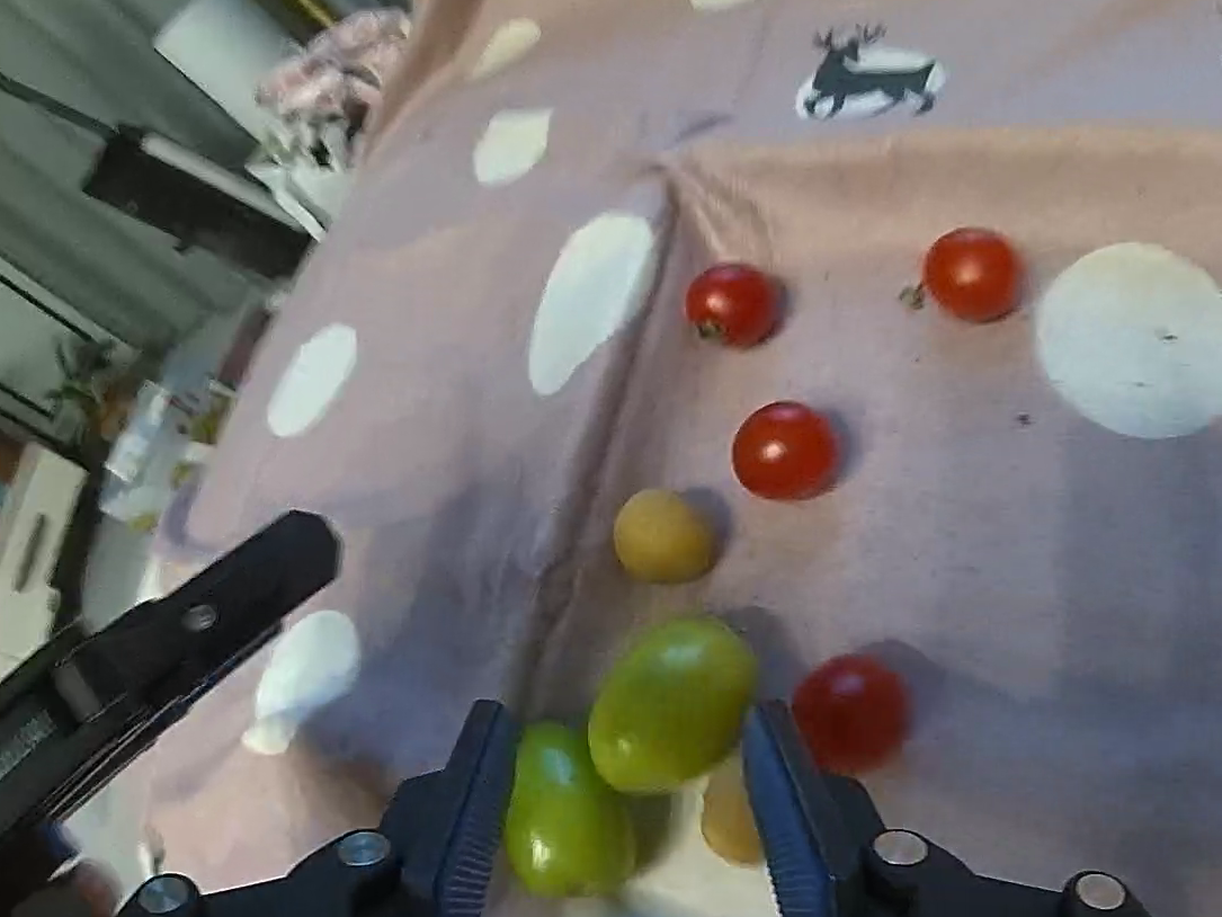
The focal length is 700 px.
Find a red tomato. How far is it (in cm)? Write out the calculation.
Location: (785, 451)
Edge pixels: (732, 450), (838, 450)
Apparent size = 838 − 732 = 106 px
Real size ≈ 2.7 cm
Depth = focal length × real size / apparent size = 700 × 2.7 / 106 = 17.8 cm
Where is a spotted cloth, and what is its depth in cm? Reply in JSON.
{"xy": [1179, 542], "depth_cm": 12.8}
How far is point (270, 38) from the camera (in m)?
0.742
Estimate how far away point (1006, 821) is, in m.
0.127
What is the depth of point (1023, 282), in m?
0.176
